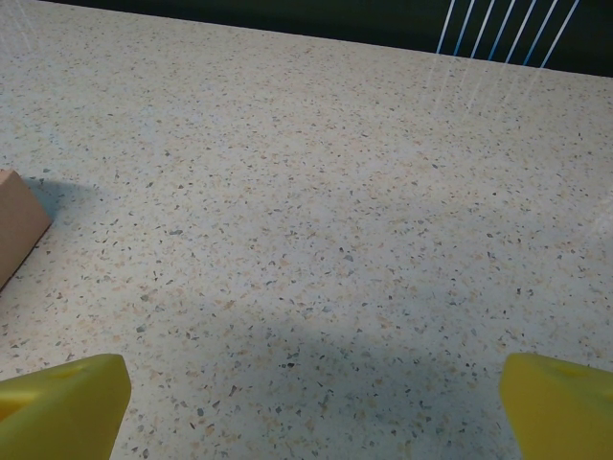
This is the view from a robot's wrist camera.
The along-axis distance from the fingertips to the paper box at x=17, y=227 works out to 0.106 m.
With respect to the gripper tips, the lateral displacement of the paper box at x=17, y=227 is 0.153 m left.
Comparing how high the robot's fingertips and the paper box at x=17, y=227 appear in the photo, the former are lower.
